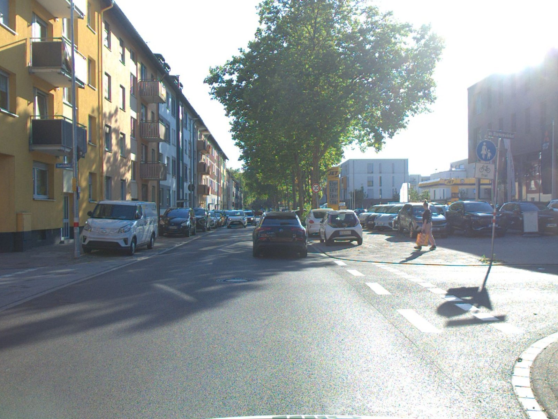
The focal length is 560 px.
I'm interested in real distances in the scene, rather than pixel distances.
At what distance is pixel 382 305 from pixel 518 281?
12.2ft

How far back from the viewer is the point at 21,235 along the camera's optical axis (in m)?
20.3

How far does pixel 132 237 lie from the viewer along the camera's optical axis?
20.1m

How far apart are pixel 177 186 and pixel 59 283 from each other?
1746 inches

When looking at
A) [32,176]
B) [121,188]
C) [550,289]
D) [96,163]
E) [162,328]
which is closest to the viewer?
[162,328]

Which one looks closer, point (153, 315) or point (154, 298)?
point (153, 315)

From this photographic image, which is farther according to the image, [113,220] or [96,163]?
[96,163]

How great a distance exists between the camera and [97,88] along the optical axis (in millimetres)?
29926

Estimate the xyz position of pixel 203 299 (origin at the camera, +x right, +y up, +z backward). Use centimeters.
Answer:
(-126, -142, -933)

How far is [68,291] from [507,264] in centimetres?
1077

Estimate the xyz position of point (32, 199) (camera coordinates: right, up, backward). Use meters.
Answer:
(-9.39, 0.35, -21.60)

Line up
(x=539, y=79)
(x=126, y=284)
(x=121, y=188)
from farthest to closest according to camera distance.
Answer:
(x=539, y=79), (x=121, y=188), (x=126, y=284)

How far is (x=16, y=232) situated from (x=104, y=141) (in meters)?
12.1

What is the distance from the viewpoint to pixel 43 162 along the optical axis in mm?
22978

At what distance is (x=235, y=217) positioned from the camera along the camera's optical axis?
4987 centimetres

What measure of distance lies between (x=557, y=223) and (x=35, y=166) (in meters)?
23.5

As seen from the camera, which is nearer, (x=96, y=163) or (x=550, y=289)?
(x=550, y=289)

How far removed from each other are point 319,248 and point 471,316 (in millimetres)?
14969

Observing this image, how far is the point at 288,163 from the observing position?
201 feet

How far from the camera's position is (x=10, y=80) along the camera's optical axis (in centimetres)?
2030

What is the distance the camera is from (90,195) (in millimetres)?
28507

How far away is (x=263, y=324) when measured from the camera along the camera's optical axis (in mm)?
7326

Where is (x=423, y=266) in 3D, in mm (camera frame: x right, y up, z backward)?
(3757, -1425, -14630)
